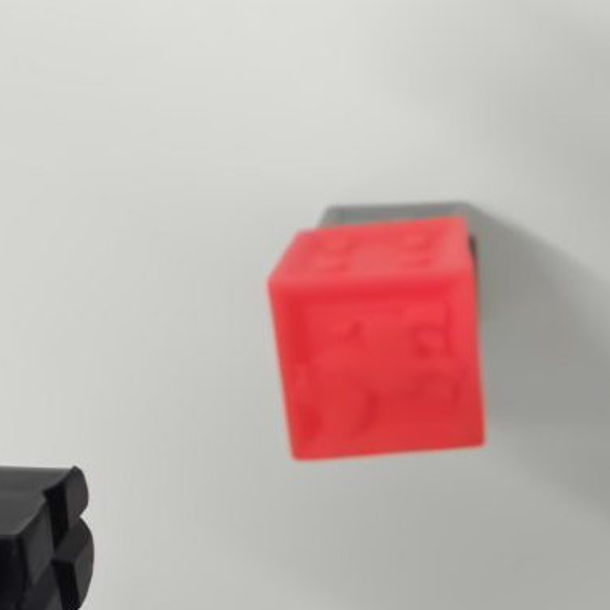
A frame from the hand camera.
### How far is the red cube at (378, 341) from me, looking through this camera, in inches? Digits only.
8

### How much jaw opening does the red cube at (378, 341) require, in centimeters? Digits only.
5

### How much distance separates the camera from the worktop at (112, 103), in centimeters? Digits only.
30

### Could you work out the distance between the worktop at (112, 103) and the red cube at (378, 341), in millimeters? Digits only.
157

